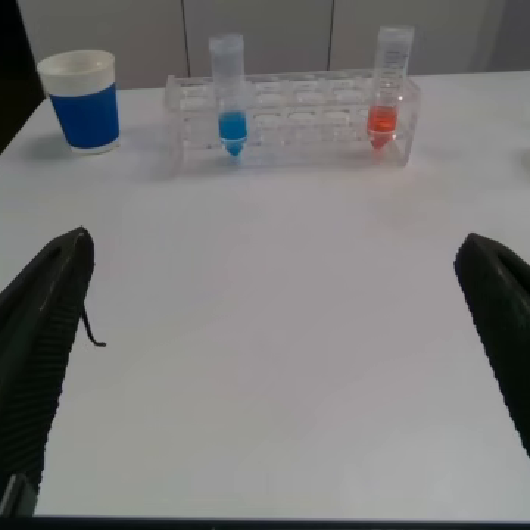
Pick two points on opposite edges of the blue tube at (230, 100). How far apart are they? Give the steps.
True size ≈ 11.4 cm
Edges: (225, 34), (236, 159)
Apparent size = √((236 - 225)² + (159 - 34)²) = 125 px
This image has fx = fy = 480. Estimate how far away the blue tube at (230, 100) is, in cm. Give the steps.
Depth = focal length × true size / apparent size = 480 × 11.4 / 125 = 43.8 cm
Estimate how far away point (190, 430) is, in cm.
27.0
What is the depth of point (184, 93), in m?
0.479
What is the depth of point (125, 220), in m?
0.424
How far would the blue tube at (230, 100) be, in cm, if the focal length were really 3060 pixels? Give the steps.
Depth = focal length × true size / apparent size = 3060 × 11.4 / 125 = 279.1 cm
